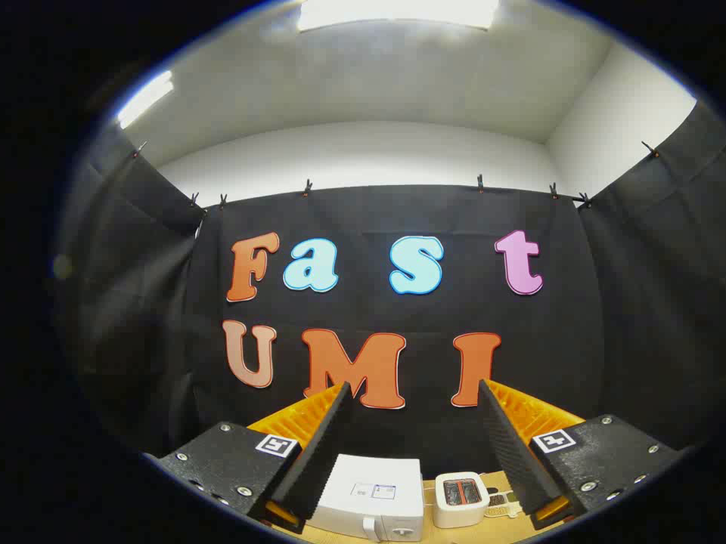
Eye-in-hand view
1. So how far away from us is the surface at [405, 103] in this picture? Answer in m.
1.637 meters.
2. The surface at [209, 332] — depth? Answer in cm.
91.9 centimeters.
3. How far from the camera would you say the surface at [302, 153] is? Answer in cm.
178.9 centimeters.
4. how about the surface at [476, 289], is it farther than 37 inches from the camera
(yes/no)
No.
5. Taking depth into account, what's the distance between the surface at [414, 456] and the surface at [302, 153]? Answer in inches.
89.2 inches.
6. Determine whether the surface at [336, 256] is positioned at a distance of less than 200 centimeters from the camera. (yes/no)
Yes.
